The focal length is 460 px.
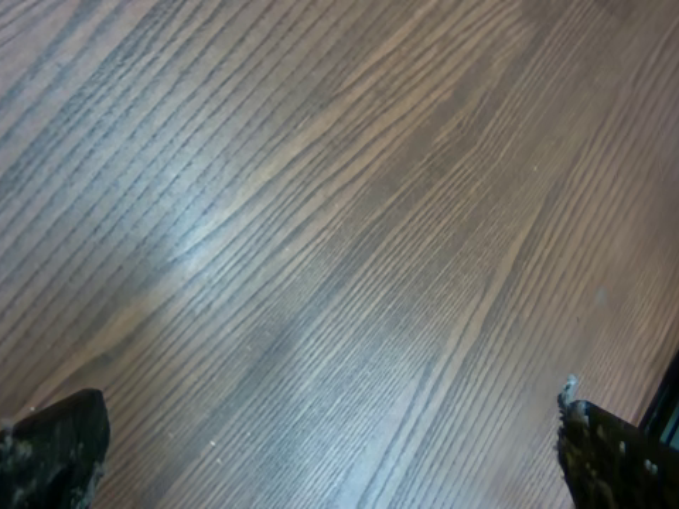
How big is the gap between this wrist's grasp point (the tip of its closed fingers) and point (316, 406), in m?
0.185

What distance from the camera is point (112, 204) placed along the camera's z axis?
0.756ft

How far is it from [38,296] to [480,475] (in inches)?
11.59

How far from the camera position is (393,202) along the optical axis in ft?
0.963

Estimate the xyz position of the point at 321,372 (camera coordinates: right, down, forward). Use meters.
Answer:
(-0.011, 0.070, 0.273)

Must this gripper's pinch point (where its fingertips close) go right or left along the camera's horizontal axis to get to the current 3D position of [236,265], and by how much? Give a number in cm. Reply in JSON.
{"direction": "left", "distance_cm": 5.6}

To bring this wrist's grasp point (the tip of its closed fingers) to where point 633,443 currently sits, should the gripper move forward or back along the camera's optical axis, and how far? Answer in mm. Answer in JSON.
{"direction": "back", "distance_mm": 22}

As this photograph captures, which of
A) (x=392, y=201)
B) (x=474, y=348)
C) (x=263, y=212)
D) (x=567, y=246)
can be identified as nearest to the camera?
(x=263, y=212)

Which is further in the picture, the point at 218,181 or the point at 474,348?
the point at 474,348

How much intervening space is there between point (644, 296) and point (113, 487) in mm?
415

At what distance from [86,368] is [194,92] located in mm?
152

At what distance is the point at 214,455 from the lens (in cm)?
24.8

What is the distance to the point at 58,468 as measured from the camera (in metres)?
0.080

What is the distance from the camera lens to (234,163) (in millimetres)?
254

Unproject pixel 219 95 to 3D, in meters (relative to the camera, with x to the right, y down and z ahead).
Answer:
(-0.065, -0.087, 0.252)

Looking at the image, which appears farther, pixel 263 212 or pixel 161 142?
pixel 263 212

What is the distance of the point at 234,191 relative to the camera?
254 millimetres

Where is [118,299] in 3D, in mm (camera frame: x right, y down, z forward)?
(-111, 22, 231)

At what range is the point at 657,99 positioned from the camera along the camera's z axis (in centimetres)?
39.8

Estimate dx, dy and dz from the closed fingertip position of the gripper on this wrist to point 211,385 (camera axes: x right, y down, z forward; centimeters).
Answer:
(-6.9, 3.7, 15.3)

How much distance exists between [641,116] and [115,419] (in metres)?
0.451

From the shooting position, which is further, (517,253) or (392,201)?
(517,253)

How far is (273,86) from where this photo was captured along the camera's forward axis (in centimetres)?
26.4

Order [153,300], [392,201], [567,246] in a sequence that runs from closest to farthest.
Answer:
[153,300] → [392,201] → [567,246]

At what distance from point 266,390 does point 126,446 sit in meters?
0.075

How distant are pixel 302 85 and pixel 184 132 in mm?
74

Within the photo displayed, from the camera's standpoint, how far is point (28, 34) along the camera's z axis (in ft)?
0.712
